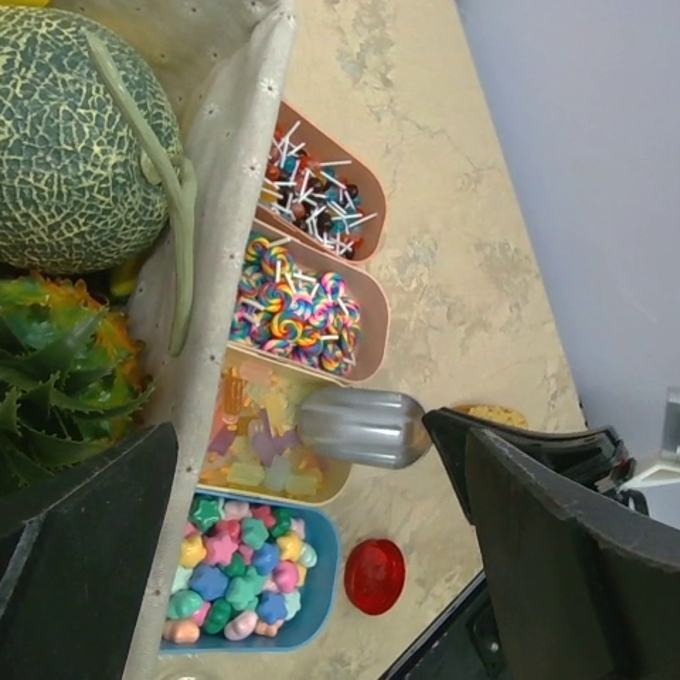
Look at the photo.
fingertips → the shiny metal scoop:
0.27 m
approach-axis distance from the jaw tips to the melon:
0.12 m
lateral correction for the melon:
0.12 m left
